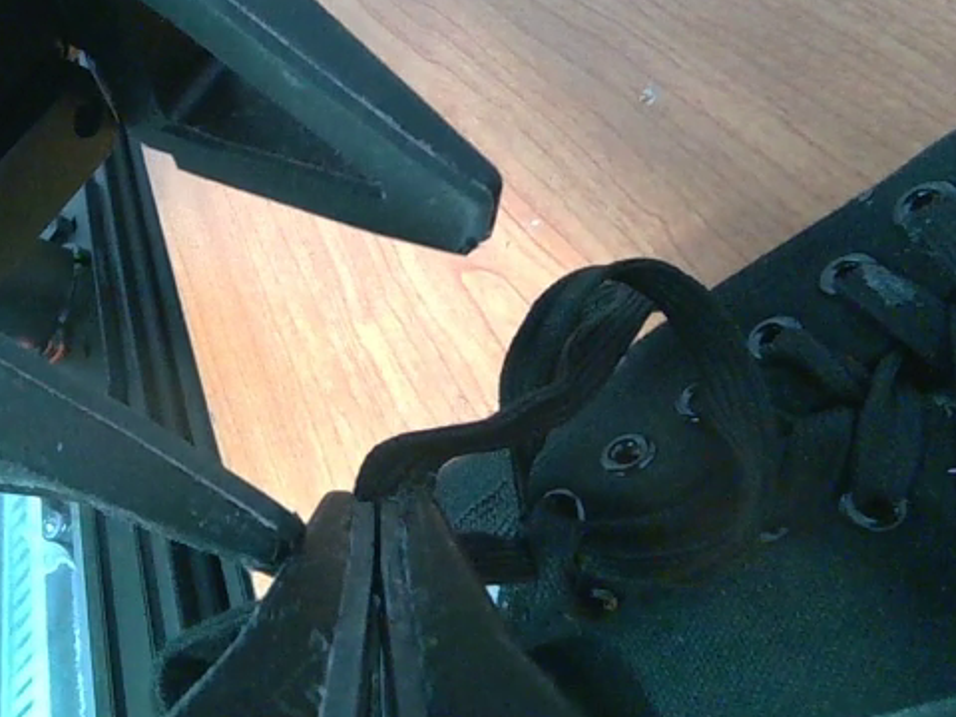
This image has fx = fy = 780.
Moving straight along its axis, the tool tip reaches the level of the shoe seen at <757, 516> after 0.020 m.
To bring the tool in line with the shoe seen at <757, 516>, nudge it right.
